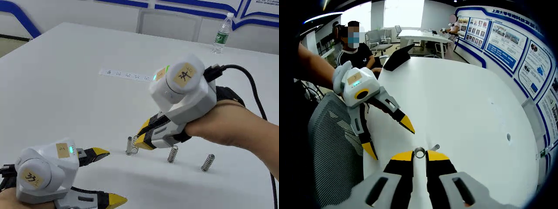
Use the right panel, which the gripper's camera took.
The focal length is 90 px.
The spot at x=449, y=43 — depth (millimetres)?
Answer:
1875
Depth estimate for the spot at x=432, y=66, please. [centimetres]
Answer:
53.9
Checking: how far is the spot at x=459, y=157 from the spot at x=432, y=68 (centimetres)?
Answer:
48.0
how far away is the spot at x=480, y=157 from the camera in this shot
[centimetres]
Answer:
22.7
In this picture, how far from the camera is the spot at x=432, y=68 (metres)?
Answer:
0.519
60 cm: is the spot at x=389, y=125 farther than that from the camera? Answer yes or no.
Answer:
No.
